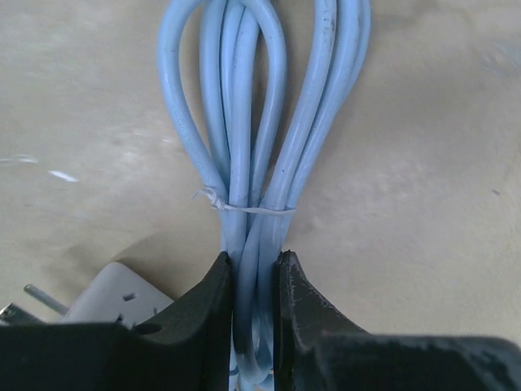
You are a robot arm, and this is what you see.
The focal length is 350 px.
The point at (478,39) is 0.000 metres above the floor.
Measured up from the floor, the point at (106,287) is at 0.017 metres.
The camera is 0.146 metres above the floor.
